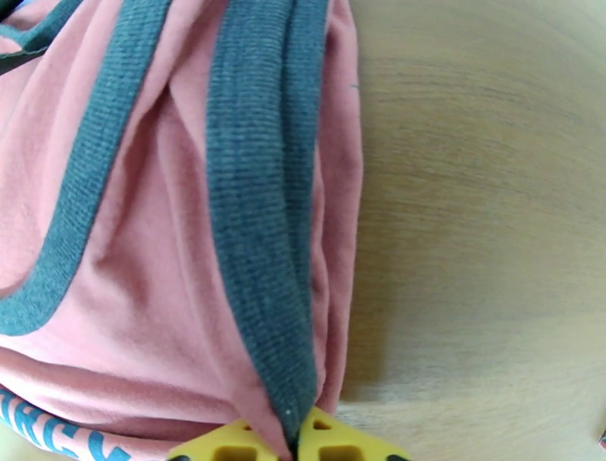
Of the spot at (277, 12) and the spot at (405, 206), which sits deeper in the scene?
spot at (405, 206)
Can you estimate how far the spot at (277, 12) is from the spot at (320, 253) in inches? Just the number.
3
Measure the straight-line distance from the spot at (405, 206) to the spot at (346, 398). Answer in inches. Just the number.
3
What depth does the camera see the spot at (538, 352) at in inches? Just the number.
4
